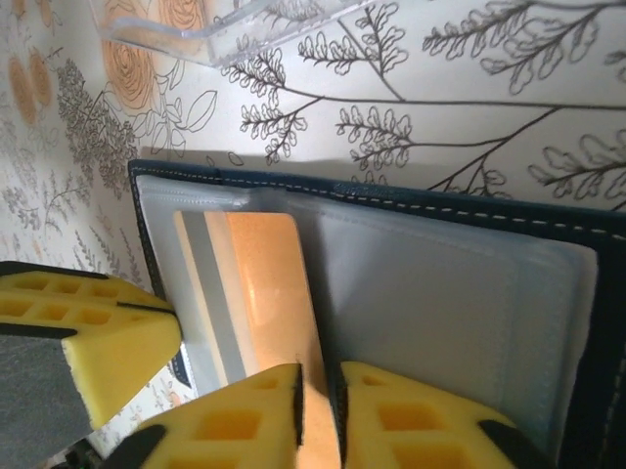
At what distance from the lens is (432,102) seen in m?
0.07

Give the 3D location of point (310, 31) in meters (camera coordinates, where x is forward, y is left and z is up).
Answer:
(0.085, 0.001, 0.045)

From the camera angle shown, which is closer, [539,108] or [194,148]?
[539,108]

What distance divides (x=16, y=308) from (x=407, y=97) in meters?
0.14

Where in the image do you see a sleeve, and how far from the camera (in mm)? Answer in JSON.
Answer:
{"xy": [421, 303], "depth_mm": 74}

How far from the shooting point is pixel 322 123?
0.09 m

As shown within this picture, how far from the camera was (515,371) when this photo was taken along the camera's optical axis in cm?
6.4

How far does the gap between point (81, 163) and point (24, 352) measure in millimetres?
121

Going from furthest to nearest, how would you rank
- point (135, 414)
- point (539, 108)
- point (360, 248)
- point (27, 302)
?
point (135, 414) > point (27, 302) > point (360, 248) > point (539, 108)

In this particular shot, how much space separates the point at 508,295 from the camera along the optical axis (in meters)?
0.06

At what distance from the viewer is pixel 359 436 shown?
0.200ft

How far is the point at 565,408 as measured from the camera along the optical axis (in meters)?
0.06

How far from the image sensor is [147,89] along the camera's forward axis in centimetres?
13.7

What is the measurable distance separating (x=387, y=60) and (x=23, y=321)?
0.417ft

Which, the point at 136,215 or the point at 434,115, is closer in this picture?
the point at 434,115

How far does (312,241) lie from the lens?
0.299ft

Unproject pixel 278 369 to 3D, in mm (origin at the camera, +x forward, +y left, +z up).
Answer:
(84, 8, -30)

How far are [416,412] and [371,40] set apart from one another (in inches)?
2.87
